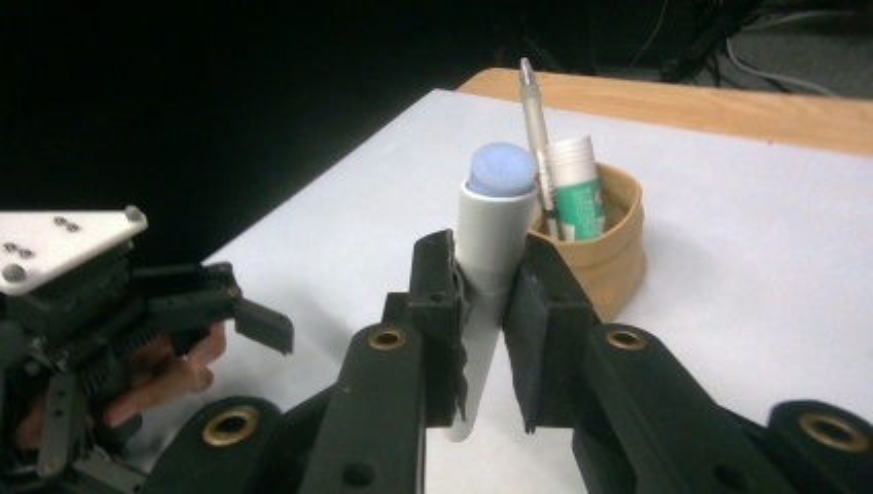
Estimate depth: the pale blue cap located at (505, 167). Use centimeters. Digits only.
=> 8.0
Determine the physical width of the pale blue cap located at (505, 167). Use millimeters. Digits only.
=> 11
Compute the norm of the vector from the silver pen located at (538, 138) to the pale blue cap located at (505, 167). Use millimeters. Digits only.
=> 200
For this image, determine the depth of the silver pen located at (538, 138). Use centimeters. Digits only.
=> 26.7
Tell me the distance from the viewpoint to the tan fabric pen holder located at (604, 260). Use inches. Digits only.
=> 9.3
